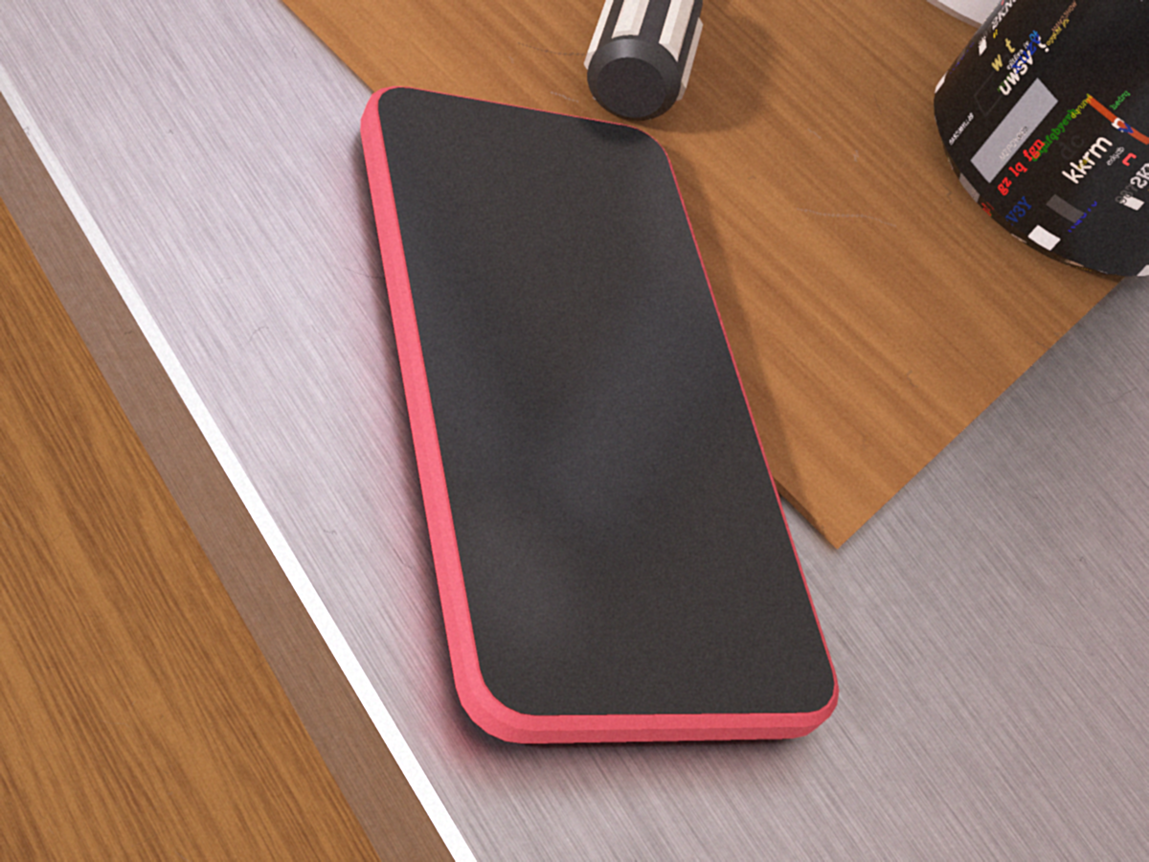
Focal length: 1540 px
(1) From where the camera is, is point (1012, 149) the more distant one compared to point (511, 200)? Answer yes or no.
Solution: yes
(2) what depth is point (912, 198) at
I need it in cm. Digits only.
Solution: 41.4
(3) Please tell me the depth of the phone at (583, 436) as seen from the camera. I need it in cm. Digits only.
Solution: 30.3
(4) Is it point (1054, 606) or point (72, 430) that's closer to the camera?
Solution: point (1054, 606)
